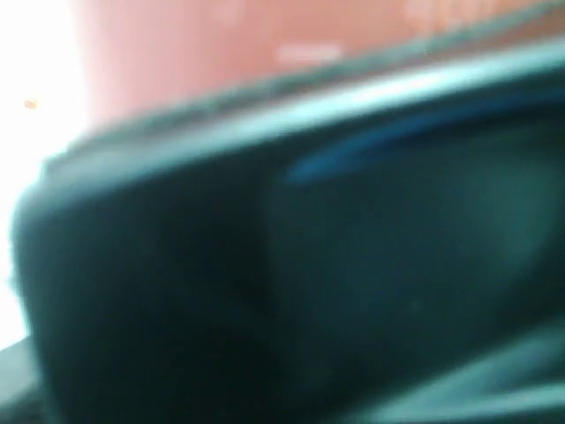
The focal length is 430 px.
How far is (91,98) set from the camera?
0.871 feet

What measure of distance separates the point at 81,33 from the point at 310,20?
0.153 m

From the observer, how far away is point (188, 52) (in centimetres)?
28.7

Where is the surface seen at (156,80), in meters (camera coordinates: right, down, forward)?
(-0.079, -0.071, 0.279)

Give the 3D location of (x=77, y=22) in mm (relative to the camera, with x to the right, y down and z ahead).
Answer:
(-123, -102, 265)

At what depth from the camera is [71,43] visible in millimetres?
263

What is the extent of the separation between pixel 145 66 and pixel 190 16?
4.6 centimetres

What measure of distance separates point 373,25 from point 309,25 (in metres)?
0.054

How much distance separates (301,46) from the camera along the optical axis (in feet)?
1.025

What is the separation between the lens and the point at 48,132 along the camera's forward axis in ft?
0.841

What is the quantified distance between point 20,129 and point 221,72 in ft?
0.409

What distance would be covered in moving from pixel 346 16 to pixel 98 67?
7.06 inches

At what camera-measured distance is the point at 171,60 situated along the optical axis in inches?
11.14

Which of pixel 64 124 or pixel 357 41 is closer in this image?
pixel 64 124

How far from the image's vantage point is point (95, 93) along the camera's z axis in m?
0.266

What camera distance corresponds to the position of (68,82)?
262 mm

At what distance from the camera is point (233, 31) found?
0.975ft

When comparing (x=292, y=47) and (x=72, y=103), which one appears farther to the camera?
(x=292, y=47)

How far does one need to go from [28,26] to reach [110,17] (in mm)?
46

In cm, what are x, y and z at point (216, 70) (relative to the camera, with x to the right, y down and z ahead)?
(-4.3, -8.2, 29.2)
